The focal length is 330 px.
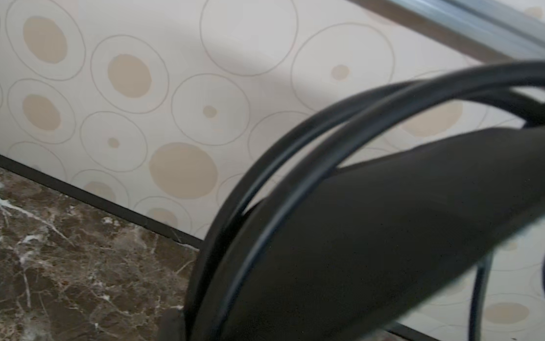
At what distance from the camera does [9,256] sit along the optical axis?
0.36 meters

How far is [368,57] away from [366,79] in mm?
25

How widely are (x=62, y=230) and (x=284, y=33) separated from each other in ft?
1.26

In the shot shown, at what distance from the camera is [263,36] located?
0.35m

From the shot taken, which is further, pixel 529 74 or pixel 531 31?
pixel 531 31

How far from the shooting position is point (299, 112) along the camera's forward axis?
41.7 centimetres

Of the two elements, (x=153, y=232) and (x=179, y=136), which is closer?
(x=179, y=136)

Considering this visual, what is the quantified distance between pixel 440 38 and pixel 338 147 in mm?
336

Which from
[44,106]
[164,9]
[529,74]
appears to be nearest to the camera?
[529,74]

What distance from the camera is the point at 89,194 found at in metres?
0.50

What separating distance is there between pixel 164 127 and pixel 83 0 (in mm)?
177

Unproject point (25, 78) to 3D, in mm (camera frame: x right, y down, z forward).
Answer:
(-333, -115, 373)

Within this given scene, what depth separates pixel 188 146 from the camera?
45.0cm

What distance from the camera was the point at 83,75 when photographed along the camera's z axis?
1.230 ft

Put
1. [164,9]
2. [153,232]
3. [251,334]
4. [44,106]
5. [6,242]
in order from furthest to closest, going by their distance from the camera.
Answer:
[153,232] > [44,106] > [6,242] > [164,9] > [251,334]

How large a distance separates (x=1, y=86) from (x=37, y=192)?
6.02 inches

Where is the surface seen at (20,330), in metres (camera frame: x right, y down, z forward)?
(-0.285, 0.172, 0.332)

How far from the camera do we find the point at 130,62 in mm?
368

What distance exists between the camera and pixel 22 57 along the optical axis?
0.35 meters

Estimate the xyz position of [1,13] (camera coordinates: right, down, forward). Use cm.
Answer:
(-32.4, -17.6, 31.9)

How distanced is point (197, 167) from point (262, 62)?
0.18 meters

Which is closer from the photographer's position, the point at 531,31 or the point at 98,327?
the point at 531,31

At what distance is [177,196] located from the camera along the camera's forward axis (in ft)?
1.67
